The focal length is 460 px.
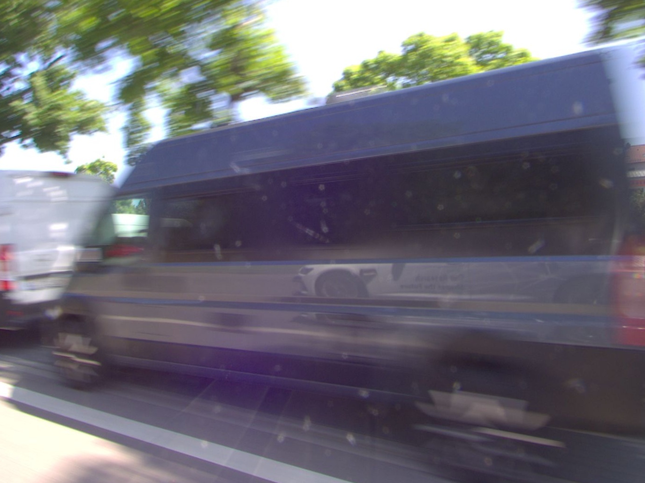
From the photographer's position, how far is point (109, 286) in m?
4.39

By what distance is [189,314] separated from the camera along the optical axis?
12.7 ft

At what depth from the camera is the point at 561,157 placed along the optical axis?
8.74 ft

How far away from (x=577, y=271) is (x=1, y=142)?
1389 cm

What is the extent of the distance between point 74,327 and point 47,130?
960cm

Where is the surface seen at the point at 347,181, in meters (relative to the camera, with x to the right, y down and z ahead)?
(0.17, -0.41, 3.24)

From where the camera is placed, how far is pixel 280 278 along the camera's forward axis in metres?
3.48

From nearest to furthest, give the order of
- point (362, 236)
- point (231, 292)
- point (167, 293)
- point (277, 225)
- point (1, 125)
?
point (362, 236), point (277, 225), point (231, 292), point (167, 293), point (1, 125)

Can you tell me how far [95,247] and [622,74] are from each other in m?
4.37

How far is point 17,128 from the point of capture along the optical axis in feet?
38.2

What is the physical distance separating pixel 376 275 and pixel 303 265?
56 cm

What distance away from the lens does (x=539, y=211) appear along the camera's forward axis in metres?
2.76

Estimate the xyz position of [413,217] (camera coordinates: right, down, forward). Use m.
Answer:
(0.57, -0.15, 3.00)

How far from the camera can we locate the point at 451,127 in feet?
9.62

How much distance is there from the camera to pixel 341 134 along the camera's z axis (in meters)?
3.30

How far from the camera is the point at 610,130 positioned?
8.34ft

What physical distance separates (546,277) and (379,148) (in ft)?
4.10

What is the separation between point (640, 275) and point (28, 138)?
47.1 feet

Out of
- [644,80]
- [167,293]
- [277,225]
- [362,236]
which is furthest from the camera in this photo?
[167,293]

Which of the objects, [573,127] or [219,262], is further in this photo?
[219,262]

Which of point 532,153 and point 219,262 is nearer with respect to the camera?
point 532,153

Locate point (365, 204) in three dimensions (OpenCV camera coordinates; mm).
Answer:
(287, -238, 3165)

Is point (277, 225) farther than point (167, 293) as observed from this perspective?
No
